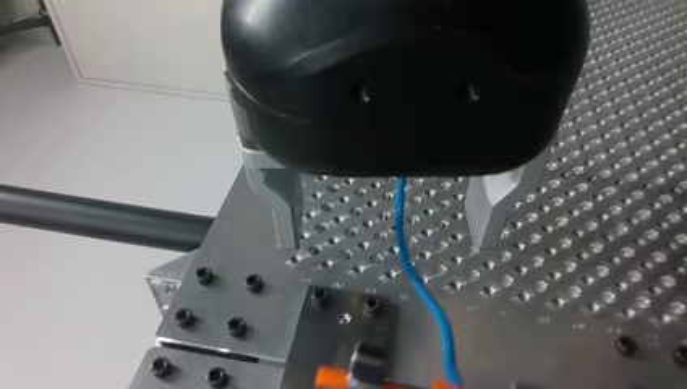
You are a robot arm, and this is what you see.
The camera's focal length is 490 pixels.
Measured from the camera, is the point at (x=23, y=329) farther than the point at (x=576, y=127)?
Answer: yes
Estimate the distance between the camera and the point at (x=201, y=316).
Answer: The range from the camera to the point at (x=201, y=316) is 28.0 centimetres.
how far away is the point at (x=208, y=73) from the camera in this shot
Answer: Relative to the camera, the point at (x=208, y=73) sits at a depth of 155.5 centimetres.
